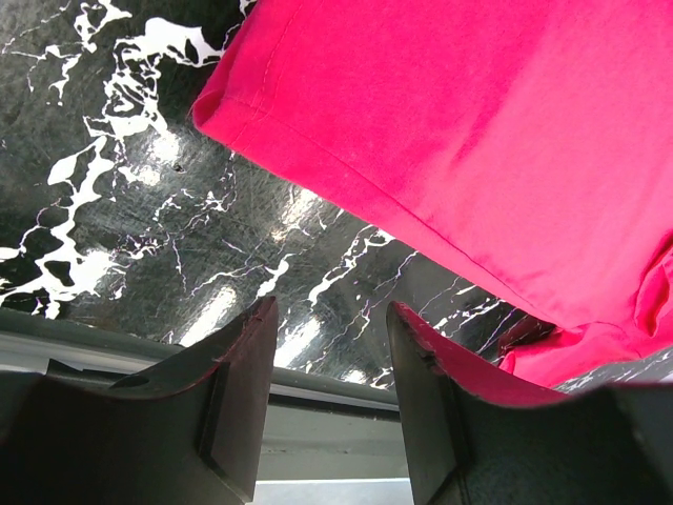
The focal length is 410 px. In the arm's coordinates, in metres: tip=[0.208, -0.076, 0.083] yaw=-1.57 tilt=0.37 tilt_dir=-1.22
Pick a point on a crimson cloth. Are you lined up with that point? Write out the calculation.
Crimson cloth: pixel (496, 132)
Spot straight below the gripper: (282, 196)
Gap right in the image ≈ 0.114 m
Gap up in the image ≈ 0.020 m
Image right, in the arm's axes = (cos(yaw), sin(yaw)) = (cos(-1.57), sin(-1.57)) = (0.001, -1.000)
Image up, in the arm's axes = (-sin(yaw), cos(yaw)) = (1.000, 0.001)
Move = gap right × image right + gap up × image up = 0.114 × (0.001, -1.000) + 0.020 × (1.000, 0.001) = (0.020, -0.114) m
Goal = tip + move = (0.208, -0.076) + (0.020, -0.114) = (0.228, -0.190) m
Distance to move = √(0.020² + (-0.114)²) = 0.116 m
Lined up (within 0.02 m)? 0.116 ≥ 0.02, so no
